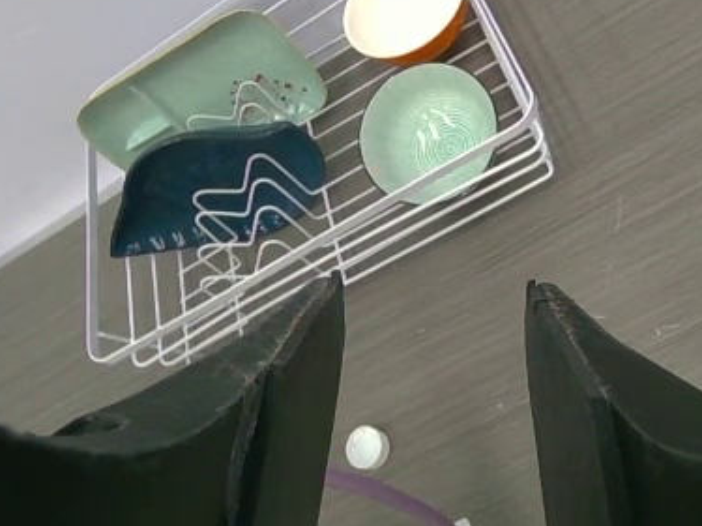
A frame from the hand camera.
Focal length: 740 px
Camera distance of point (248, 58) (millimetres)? roughly 670 millimetres
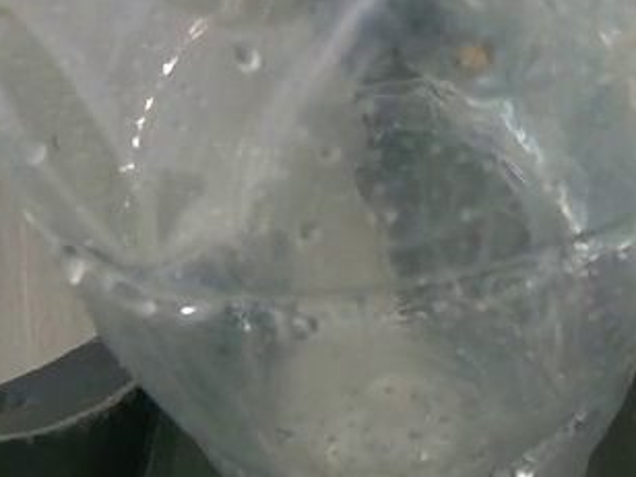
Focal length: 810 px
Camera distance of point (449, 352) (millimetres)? roughly 56 millimetres
